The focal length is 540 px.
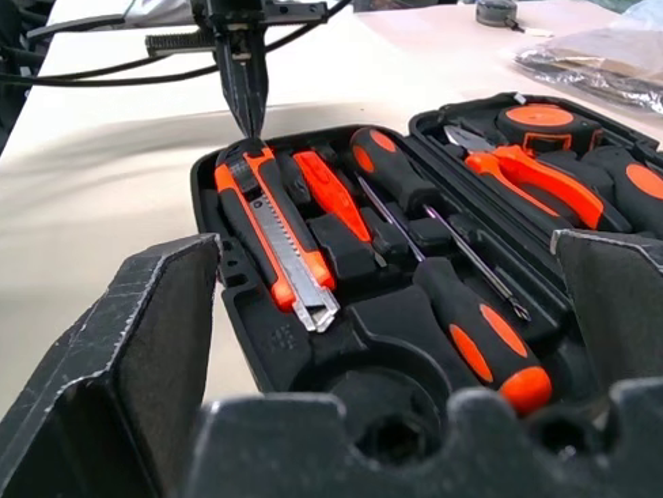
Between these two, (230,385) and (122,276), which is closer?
(122,276)

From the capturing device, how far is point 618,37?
1.728 feet

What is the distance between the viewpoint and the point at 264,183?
0.297m

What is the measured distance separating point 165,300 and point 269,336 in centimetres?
15.1

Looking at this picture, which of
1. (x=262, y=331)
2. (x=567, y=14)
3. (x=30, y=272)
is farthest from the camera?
(x=567, y=14)

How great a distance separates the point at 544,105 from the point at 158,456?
385 mm

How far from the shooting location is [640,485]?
0.141 ft

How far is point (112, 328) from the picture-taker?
0.065 metres

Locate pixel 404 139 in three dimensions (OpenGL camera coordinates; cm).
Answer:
(4.9, 7.3, -35.4)

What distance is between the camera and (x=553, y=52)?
0.516 m

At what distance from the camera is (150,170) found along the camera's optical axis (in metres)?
0.377

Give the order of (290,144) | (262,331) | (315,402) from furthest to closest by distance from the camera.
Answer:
1. (290,144)
2. (262,331)
3. (315,402)

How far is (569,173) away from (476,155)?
0.184ft

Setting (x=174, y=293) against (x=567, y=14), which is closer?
(x=174, y=293)

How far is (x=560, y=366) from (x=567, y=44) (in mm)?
430

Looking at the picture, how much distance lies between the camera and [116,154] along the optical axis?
1.310 feet

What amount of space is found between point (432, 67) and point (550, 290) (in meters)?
0.388

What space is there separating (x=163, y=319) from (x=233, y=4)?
0.945 ft

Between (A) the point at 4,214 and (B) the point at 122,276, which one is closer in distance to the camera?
(B) the point at 122,276

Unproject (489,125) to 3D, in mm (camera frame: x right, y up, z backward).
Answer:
(113, 88, -376)

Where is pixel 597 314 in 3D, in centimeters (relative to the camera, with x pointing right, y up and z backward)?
(4.4, -1.1, -8.6)

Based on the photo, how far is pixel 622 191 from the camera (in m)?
0.289

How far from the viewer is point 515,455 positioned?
0.045 metres
